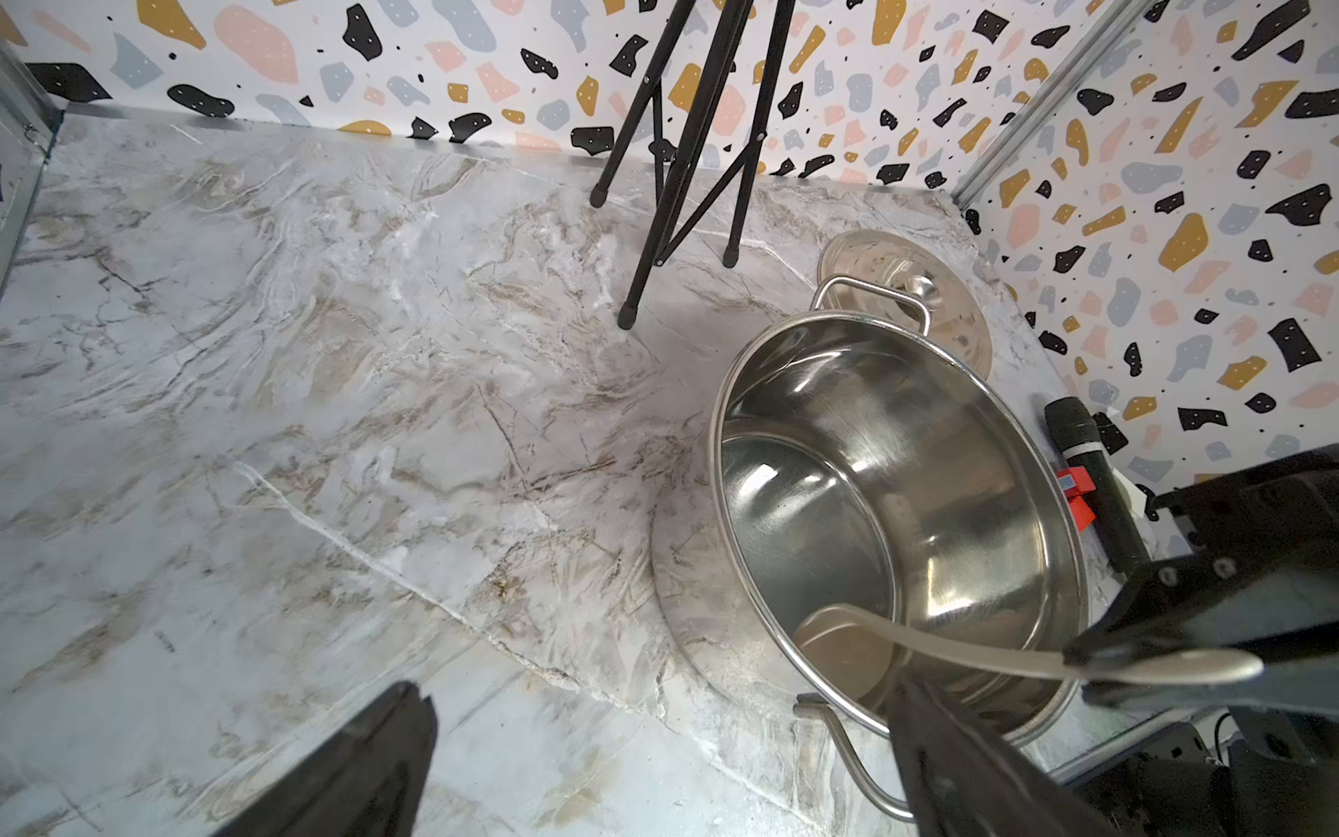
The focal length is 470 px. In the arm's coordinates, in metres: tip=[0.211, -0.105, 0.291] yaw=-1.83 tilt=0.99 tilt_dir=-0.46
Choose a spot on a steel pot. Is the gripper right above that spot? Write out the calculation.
Steel pot: pixel (906, 450)
Where the gripper would land: (550, 703)
Error right in the picture ≈ 0.289 m
Error up in the picture ≈ 0.185 m
Picture right, in the arm's axes = (cos(yaw), sin(yaw)) = (cos(-1.83), sin(-1.83)) = (-0.256, -0.967)
Picture up, in the arm's axes = (-sin(yaw), cos(yaw)) = (0.967, -0.256)
Move = error right × picture right + error up × picture up = 0.289 × (-0.256, -0.967) + 0.185 × (0.967, -0.256) = (0.105, -0.327) m
Goal = tip + move = (0.211, -0.105) + (0.105, -0.327) = (0.316, -0.432) m
Distance to move = √(0.105² + (-0.327)²) = 0.343 m
Lined up (within 0.02 m)? 0.343 ≥ 0.02, so no
